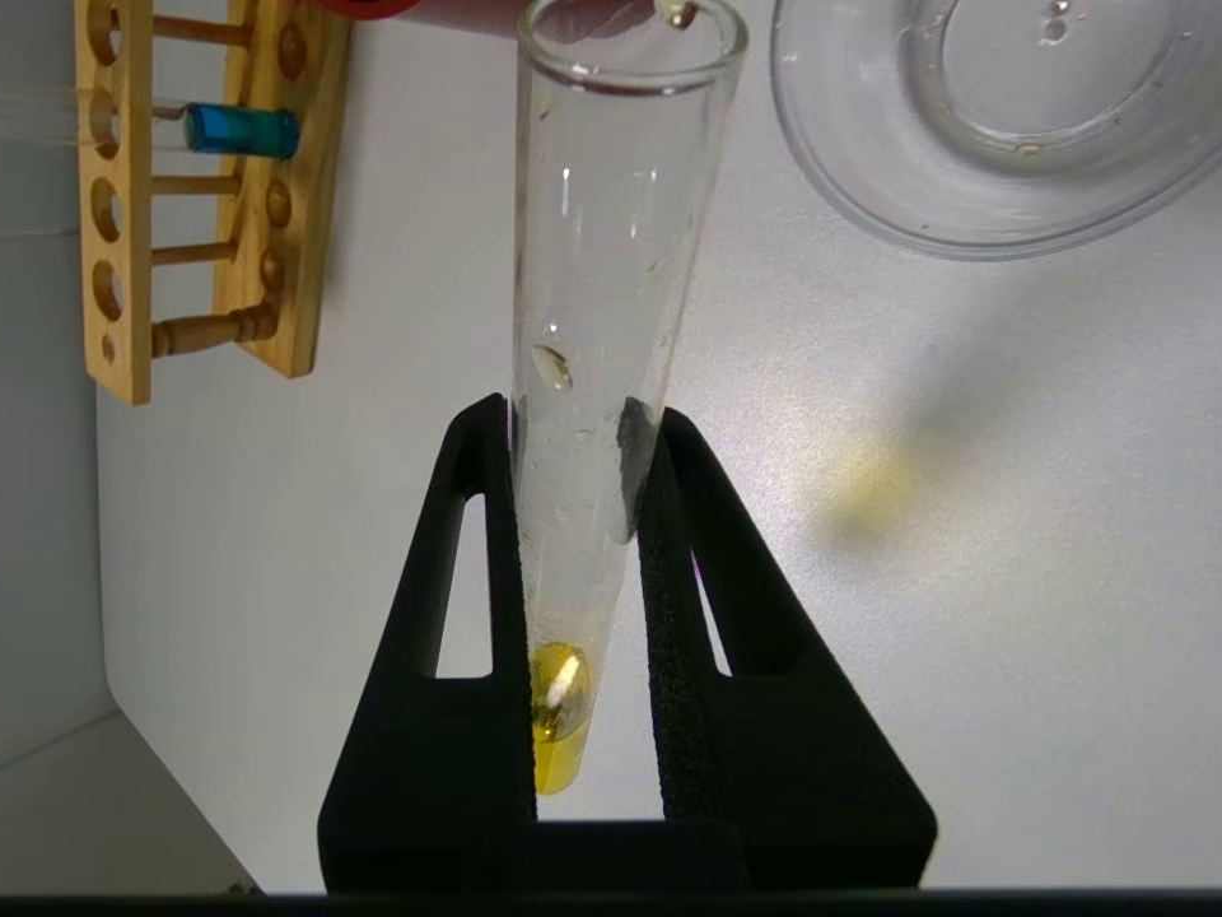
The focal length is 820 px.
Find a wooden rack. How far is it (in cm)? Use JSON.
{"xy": [253, 275], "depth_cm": 36.9}
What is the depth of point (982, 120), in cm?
18.6
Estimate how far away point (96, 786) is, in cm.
72.6
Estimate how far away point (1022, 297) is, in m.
0.190
